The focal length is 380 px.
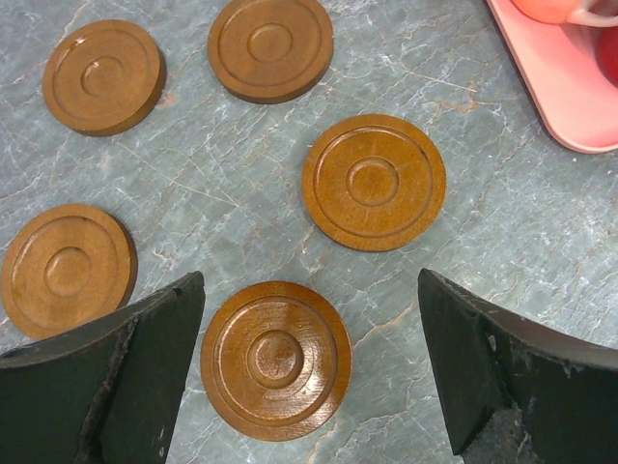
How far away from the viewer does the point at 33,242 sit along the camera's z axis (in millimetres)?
304

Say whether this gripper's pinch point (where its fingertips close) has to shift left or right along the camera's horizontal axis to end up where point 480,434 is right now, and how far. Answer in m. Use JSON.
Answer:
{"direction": "right", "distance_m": 0.043}

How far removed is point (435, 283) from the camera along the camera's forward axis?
128 millimetres

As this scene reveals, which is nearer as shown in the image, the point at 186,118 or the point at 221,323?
the point at 221,323

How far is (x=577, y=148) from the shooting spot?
27.8cm

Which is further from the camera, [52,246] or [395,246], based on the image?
[52,246]

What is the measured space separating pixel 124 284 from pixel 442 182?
0.255m

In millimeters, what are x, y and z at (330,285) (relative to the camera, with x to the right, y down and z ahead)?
(12, 39, 285)

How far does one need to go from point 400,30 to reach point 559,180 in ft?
0.591

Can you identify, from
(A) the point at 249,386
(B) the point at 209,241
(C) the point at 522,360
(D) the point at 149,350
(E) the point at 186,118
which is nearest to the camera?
(C) the point at 522,360

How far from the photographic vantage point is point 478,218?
285 mm

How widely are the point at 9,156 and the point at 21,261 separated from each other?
0.104 metres

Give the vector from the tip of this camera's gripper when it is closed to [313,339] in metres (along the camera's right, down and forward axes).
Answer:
(0.001, 0.056, 0.121)

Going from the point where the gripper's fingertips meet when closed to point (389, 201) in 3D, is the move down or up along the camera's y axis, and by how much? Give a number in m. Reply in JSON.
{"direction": "up", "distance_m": 0.044}

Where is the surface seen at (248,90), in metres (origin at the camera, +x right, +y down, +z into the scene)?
(-0.055, -0.119, 0.314)

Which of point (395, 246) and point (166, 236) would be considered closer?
point (395, 246)

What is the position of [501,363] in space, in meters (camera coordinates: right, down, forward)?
(0.041, 0.029, 0.083)

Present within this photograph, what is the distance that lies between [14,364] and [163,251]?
25.2 cm

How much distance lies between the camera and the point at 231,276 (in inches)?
11.55

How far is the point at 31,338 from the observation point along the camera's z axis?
29.6 cm

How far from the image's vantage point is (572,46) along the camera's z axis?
304mm

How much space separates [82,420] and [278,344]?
0.676 ft

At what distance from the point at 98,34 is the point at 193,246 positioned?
0.219 meters

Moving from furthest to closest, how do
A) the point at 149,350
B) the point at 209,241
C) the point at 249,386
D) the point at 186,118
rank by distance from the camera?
the point at 186,118 > the point at 209,241 > the point at 249,386 > the point at 149,350

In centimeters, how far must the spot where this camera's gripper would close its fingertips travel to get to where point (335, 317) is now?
12.9

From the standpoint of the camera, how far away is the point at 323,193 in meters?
0.292

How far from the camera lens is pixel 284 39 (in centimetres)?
32.6
